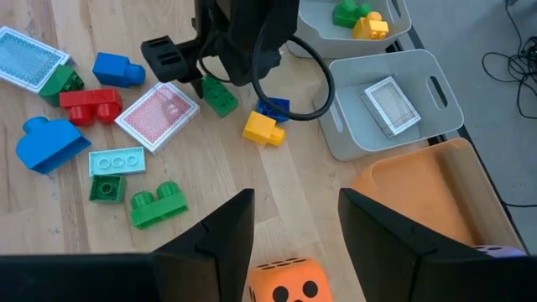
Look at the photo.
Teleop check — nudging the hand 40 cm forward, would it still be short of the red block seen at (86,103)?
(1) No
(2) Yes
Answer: 1
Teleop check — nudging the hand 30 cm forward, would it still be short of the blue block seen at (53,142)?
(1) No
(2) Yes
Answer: 1
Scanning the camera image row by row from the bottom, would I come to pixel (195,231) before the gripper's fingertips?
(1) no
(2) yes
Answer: 2
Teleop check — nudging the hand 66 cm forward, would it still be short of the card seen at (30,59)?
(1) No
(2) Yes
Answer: 1
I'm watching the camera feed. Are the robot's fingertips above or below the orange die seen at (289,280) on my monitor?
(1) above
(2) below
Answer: 1
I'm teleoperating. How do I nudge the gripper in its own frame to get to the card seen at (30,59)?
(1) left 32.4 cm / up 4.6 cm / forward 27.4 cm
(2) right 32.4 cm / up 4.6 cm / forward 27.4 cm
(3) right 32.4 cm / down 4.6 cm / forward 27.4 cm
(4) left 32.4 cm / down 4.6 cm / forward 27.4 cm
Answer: 1
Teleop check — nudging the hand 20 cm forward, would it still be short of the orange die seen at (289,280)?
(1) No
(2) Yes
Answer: 1
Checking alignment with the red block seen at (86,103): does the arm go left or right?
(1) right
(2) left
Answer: 2
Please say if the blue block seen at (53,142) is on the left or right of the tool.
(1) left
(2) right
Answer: 1
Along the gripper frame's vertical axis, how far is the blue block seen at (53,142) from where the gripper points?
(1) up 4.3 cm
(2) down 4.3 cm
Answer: 2
